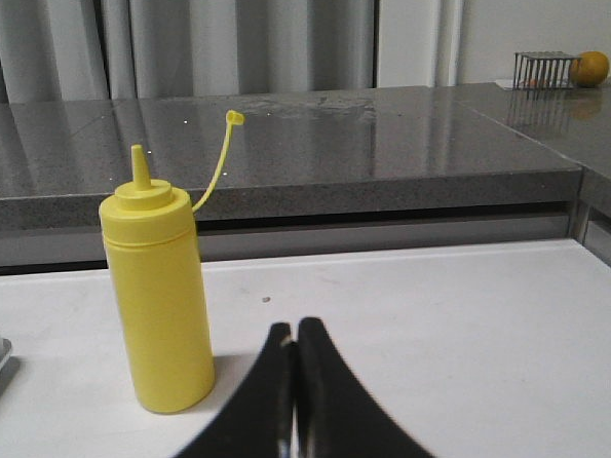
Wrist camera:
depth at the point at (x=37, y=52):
1091 mm
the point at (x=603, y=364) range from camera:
431 mm
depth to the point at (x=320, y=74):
1165 mm
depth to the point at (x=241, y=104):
1027 mm
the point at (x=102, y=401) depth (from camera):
409 mm
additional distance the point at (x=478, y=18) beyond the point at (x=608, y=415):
752 mm
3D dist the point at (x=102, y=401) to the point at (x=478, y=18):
1089 mm
